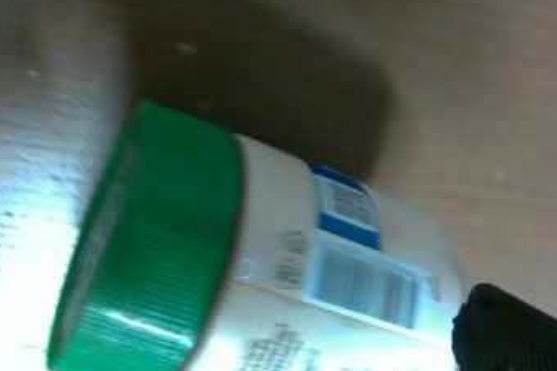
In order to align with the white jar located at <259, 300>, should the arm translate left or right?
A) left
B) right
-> B)
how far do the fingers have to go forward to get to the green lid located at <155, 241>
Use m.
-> 0.011 m
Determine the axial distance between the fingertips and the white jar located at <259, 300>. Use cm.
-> 0.7 cm
